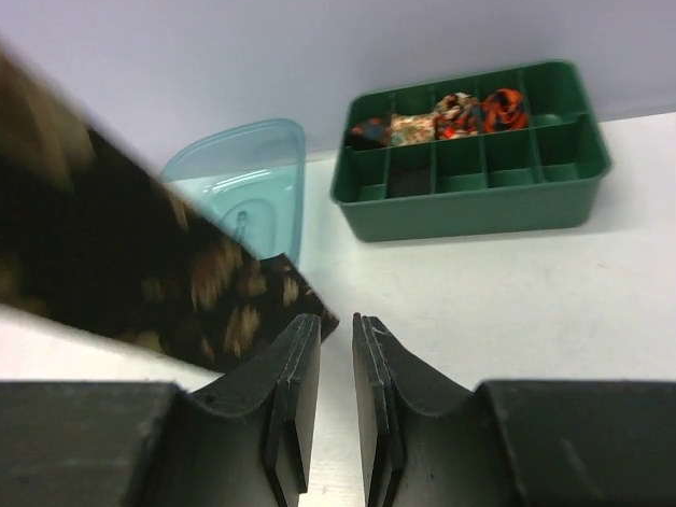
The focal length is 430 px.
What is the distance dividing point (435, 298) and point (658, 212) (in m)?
0.265

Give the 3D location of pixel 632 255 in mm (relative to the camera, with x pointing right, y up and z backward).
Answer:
(311, -2, -443)

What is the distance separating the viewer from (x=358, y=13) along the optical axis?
1.805ft

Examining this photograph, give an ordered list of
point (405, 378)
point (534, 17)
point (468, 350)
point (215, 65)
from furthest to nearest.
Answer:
1. point (215, 65)
2. point (534, 17)
3. point (468, 350)
4. point (405, 378)

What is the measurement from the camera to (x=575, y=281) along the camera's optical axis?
0.444 meters

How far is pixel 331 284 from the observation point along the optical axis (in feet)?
1.762

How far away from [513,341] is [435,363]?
0.081 meters

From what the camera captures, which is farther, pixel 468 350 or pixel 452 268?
pixel 452 268

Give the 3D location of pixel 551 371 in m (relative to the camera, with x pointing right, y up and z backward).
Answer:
(0.201, -0.111, -0.396)

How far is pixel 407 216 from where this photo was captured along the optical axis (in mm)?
506

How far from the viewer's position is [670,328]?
0.389 metres

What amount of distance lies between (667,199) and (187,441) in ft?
1.927

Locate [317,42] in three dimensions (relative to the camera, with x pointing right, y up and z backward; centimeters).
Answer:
(-2.9, 29.5, -58.8)

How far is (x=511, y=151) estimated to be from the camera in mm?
536

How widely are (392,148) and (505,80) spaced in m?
0.189

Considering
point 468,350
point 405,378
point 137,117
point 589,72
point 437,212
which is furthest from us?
point 137,117

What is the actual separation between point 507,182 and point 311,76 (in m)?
0.323

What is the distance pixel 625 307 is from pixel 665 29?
14.37 inches

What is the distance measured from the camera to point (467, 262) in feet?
1.637

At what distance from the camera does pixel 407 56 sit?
58.9 cm

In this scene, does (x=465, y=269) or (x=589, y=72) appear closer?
(x=465, y=269)

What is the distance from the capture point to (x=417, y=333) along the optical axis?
0.461 metres
